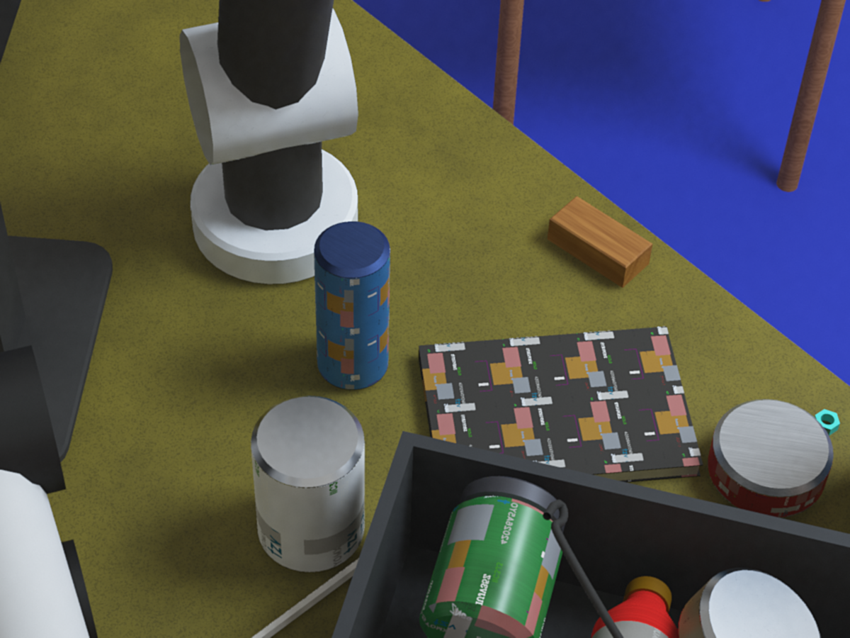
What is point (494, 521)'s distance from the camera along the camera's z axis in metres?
1.120

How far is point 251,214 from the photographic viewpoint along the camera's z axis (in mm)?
1411

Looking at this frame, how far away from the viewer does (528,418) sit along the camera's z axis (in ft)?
4.384

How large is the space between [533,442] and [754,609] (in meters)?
0.254

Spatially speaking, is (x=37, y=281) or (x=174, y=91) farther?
(x=174, y=91)

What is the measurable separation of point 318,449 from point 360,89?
0.471 m

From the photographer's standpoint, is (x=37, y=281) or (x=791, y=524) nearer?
(x=791, y=524)

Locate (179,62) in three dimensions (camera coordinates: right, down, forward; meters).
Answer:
(-0.212, -0.221, 1.591)

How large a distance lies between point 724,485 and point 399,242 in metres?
0.334

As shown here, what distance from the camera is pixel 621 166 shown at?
244.0 cm

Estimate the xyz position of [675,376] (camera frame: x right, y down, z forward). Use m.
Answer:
(0.185, 0.042, 1.365)

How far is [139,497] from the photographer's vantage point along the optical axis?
4.268 ft

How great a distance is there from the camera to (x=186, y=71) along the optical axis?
1.360 m

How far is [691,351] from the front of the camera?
1399mm

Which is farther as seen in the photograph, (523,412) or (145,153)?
(145,153)

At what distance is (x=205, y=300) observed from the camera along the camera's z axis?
141.9cm

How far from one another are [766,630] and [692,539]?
9.3cm
